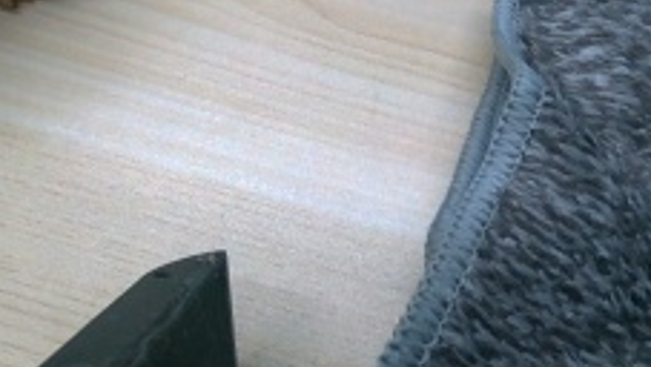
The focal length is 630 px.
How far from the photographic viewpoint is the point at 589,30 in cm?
12.1

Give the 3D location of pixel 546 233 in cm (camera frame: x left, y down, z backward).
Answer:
(-3.2, 0.7, -8.7)

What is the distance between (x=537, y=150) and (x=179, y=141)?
73mm

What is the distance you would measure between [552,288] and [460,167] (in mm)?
39

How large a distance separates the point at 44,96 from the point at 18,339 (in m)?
0.054

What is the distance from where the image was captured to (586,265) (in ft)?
0.285

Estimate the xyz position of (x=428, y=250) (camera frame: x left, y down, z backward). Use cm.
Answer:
(-1.9, 1.2, -11.1)

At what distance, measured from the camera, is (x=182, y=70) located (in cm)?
14.4

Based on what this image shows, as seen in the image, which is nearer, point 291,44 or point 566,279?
point 566,279

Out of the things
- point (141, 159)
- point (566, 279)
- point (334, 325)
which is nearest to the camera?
point (566, 279)

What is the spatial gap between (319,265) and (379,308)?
0.54 inches

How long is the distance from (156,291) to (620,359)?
6.3cm

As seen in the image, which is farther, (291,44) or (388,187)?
(291,44)

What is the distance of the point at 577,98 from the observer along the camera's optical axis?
112 millimetres

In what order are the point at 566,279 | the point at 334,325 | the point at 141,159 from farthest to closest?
the point at 141,159, the point at 334,325, the point at 566,279

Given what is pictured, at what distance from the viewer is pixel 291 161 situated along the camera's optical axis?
5.02 inches

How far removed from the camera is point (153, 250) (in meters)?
0.118

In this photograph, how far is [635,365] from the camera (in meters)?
0.081

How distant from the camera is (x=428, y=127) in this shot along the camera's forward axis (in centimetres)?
13.0

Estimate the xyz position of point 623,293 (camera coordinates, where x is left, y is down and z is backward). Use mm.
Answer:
(-44, 16, -87)

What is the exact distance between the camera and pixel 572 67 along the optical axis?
0.385 feet

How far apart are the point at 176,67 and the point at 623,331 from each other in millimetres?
106

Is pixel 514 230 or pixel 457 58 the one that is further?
pixel 457 58
